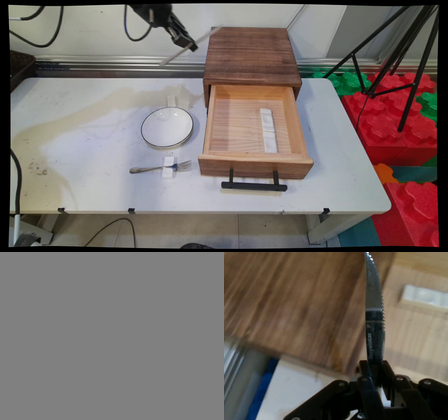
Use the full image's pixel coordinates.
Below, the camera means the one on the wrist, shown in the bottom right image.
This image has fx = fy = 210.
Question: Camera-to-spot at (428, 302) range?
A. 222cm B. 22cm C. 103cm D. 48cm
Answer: D

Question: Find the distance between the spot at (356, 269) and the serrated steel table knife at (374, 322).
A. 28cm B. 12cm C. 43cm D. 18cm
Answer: A

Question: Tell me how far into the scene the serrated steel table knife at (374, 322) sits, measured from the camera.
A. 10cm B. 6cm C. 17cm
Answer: C

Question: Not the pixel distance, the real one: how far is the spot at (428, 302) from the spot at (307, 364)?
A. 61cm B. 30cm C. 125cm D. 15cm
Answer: B

